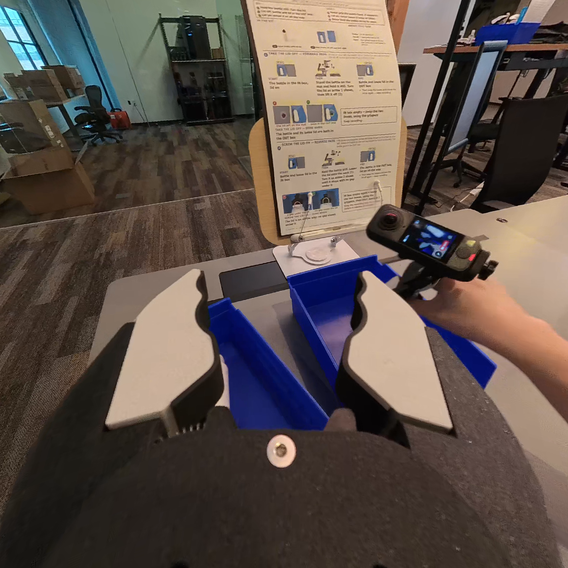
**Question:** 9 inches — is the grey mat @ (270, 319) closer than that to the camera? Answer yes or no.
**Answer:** No

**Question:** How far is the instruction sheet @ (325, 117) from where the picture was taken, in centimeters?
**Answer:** 45.0 centimeters

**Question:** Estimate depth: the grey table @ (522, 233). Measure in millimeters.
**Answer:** 765 millimeters

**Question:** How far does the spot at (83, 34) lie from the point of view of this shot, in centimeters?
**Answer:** 467.1 centimeters

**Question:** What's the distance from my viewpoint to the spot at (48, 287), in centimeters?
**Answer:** 166.6 centimeters

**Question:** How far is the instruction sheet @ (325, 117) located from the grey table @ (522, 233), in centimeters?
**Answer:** 77.1 centimeters

